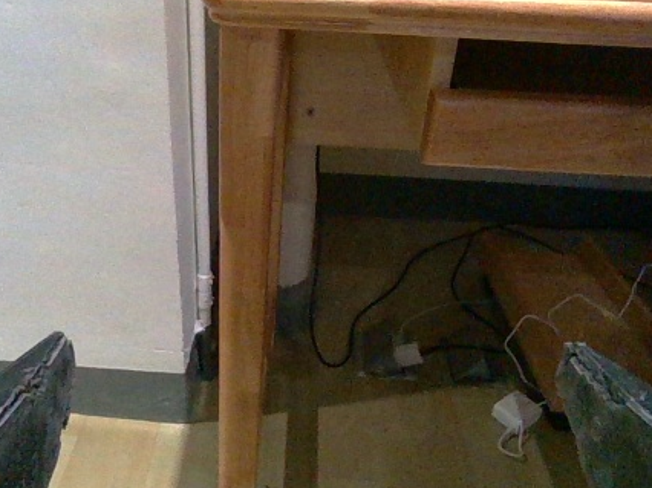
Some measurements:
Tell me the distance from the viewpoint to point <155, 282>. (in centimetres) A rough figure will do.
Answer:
Point <155, 282> sits about 87 centimetres away.
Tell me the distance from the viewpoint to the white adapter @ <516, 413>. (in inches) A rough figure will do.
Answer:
Around 42 inches.
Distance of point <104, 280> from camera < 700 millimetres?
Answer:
no
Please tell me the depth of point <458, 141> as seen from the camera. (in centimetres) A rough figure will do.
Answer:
Somewhere near 40 centimetres.
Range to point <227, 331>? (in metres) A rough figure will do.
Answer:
Estimated at 0.51 metres.
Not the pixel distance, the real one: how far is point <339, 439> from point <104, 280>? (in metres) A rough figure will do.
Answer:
Roughly 0.46 metres.
